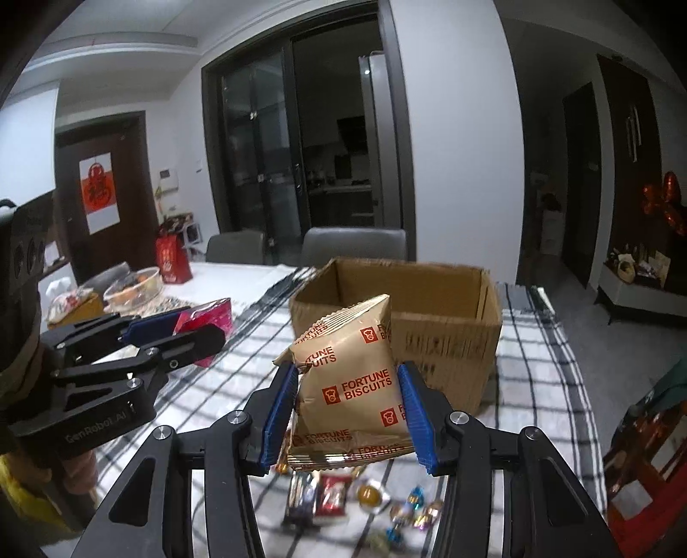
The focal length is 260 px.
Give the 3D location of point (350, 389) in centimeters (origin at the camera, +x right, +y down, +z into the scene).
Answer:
(0.1, 3.7, 10.0)

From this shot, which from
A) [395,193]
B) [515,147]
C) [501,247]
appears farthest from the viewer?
[395,193]

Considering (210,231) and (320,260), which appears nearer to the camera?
(320,260)

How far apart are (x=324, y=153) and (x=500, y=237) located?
10.489 feet

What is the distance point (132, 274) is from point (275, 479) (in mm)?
1047

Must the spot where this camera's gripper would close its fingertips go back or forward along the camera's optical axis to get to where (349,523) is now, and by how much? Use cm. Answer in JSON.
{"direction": "forward", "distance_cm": 6.2}

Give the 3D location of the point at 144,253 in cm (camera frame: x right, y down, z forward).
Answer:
(-180.7, -37.6, 182.5)

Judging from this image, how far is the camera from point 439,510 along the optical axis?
175 millimetres

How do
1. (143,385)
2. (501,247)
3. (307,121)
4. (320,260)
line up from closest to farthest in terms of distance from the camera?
(143,385) < (320,260) < (501,247) < (307,121)

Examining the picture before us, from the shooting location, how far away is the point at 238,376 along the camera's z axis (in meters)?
0.41

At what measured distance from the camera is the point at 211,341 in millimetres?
137

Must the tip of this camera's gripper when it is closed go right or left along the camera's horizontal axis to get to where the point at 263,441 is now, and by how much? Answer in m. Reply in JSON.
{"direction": "left", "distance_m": 0.027}

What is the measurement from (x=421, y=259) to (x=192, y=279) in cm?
117.3

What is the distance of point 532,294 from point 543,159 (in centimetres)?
327.6

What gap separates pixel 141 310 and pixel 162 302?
0.09 meters

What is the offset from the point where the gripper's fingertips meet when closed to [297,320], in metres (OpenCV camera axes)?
(-0.059, -0.008, 0.170)

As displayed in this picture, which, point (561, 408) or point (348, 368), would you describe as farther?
point (561, 408)

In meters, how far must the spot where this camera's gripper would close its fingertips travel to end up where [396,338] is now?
0.14

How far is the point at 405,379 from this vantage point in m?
0.10

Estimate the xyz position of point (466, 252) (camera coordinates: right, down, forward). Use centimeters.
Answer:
(64.7, -23.8, 133.6)

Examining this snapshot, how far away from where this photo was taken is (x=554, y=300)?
1777 millimetres

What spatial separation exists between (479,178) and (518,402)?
1194mm

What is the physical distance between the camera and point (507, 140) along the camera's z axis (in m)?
0.97

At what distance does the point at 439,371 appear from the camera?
262 mm

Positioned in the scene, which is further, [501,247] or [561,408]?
[501,247]

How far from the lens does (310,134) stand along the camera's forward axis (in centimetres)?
335.4

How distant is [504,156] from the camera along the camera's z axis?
39.93 inches
